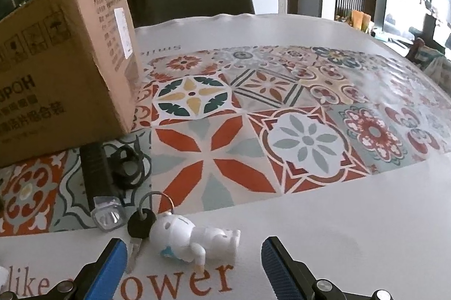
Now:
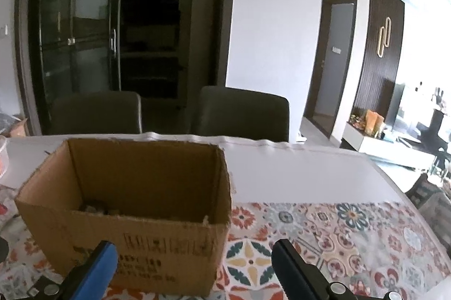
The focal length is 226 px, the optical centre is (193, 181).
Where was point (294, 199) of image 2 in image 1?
[254, 43]
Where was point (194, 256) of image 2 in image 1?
[56, 47]
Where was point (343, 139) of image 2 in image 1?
hidden
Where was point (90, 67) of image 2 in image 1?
hidden
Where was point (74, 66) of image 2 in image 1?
hidden
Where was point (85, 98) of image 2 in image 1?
hidden
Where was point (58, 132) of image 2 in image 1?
hidden
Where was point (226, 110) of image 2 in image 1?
[179, 4]
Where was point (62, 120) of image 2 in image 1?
hidden
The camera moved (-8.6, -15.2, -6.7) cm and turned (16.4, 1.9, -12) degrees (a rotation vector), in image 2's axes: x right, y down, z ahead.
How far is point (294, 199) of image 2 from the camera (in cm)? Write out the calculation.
In image 1: (254, 43)
Lens distortion: too large to triangulate
Depth by eye ≈ 45.5 cm
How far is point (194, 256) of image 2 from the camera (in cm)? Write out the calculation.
In image 1: (56, 47)
Lens distortion: too large to triangulate
Depth by eye ≈ 20.8 cm
